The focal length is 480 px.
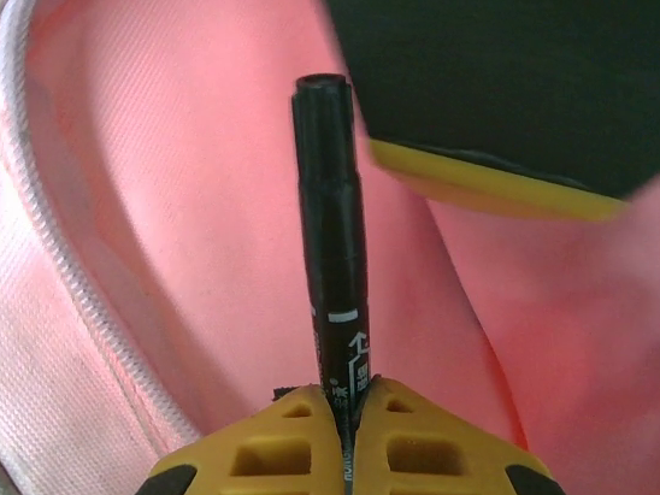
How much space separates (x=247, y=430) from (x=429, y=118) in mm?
53

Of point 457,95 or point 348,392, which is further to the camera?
point 348,392

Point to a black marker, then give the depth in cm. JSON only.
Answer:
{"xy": [326, 229], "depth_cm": 6.9}

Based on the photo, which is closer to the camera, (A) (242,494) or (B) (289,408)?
(A) (242,494)

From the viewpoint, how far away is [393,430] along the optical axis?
72 millimetres

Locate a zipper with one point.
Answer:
[49,229]

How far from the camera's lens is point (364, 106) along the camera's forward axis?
0.203ft

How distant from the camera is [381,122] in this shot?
0.207 ft

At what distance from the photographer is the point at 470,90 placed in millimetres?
55

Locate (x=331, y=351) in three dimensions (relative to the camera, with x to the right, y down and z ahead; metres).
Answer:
(0.000, 0.017, 0.080)

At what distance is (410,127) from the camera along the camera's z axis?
6.2 centimetres

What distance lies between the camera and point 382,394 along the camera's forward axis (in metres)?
0.08

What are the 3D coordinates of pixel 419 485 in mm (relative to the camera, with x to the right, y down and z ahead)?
(11, 29, 58)

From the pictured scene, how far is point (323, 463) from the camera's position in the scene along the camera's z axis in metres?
0.06

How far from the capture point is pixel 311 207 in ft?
0.22

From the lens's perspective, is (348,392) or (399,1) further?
(348,392)
